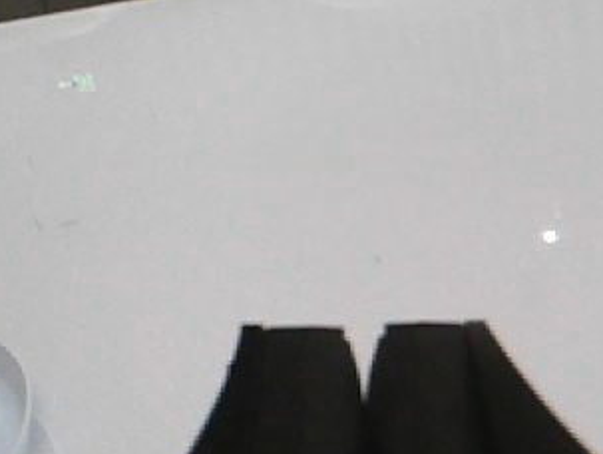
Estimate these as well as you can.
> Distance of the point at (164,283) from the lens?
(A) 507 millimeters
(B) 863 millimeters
A
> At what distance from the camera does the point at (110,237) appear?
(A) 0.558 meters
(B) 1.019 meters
A
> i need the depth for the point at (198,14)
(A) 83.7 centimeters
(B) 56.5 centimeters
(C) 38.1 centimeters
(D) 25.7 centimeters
A
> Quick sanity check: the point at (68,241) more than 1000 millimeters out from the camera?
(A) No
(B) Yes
A
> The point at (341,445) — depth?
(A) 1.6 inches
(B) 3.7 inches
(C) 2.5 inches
B
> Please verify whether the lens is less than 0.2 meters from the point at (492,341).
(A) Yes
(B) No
A
